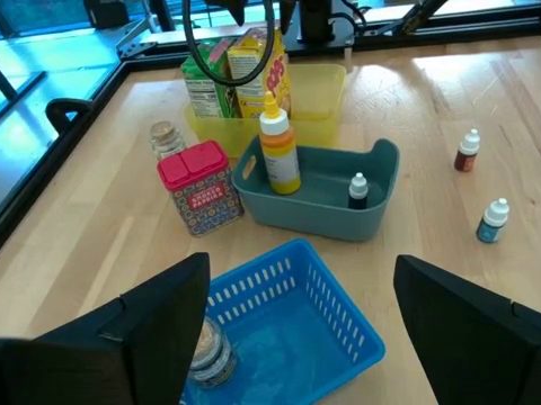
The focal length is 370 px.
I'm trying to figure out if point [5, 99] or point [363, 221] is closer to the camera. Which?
Point [363, 221].
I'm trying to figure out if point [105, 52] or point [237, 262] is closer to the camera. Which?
Point [237, 262].
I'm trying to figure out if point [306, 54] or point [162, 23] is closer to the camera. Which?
Point [306, 54].
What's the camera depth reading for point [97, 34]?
10.6 feet.
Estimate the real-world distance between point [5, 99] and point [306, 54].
9.4 feet.
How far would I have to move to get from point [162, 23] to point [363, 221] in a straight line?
7.2 feet.
